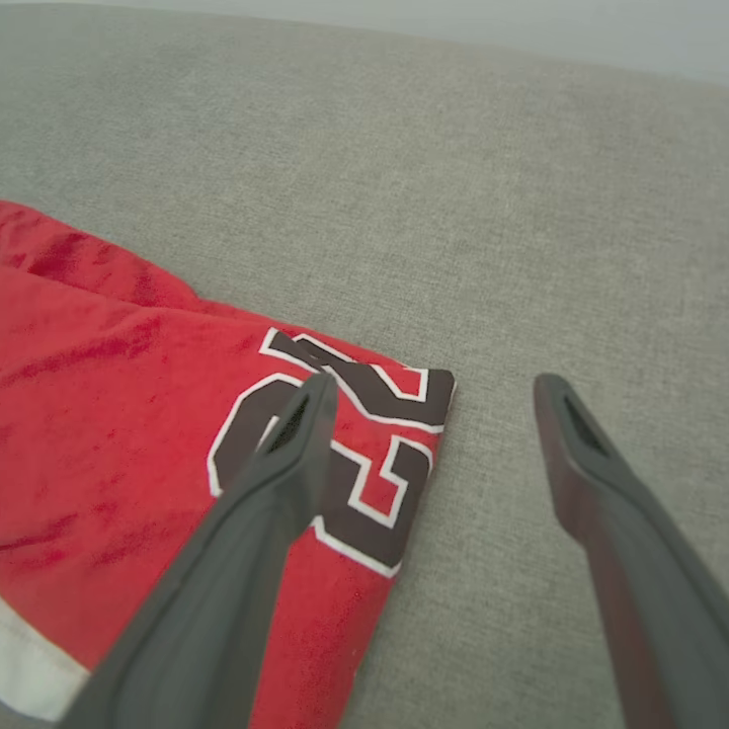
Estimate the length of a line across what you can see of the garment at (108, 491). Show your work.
Actual size ~ 13.9 cm
Edge pixels: (49, 642), (188, 288)
Apparent size = sqrt((188 - 49)**2 + (642 - 288)**2) = 380 px
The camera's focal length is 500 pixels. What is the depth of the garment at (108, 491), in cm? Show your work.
Distance from the camera = focal length * actual size / apparent size = 500 * 13.9 / 380 = 18.3 cm
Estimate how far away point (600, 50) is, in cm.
52.4
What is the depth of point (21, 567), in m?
0.157
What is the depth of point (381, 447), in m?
0.172
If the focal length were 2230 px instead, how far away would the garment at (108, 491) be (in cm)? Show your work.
Distance from the camera = focal length * actual size / apparent size = 2230 * 13.9 / 380 = 81.6 cm
